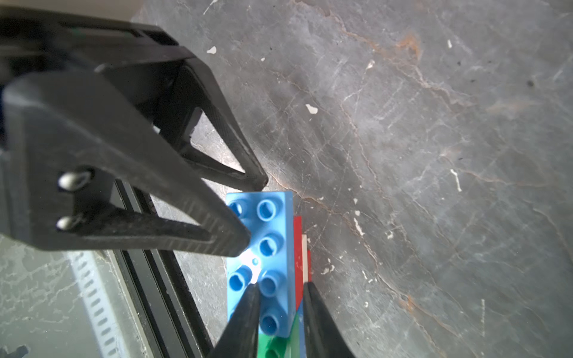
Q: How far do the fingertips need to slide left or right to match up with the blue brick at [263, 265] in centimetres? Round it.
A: Left: 1 centimetre.
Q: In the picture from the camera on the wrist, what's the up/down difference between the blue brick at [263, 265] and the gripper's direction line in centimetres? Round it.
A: Up: 1 centimetre.
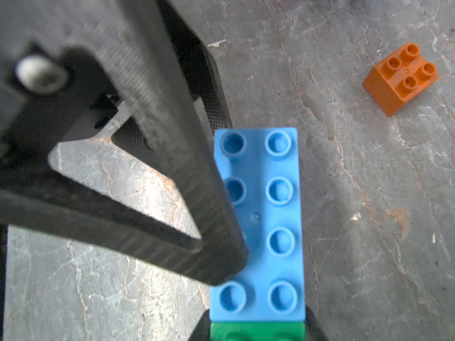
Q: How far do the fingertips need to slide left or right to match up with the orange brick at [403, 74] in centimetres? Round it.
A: Right: 10 centimetres.
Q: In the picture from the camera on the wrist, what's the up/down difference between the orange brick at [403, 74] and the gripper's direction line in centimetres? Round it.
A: Up: 8 centimetres.
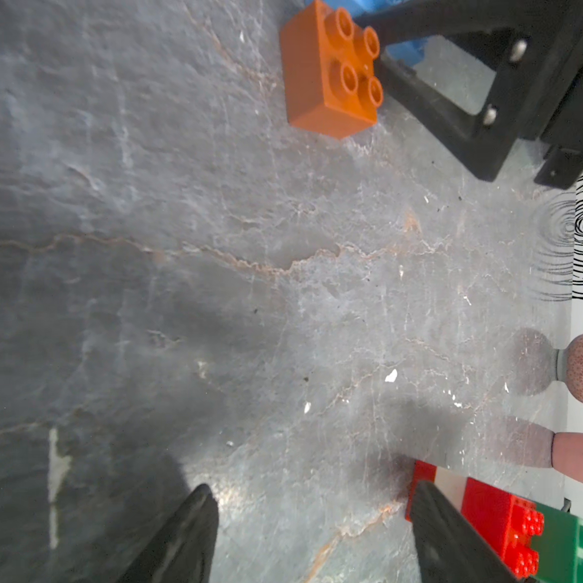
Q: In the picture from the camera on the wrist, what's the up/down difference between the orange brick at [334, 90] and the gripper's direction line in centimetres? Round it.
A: Up: 10 centimetres.
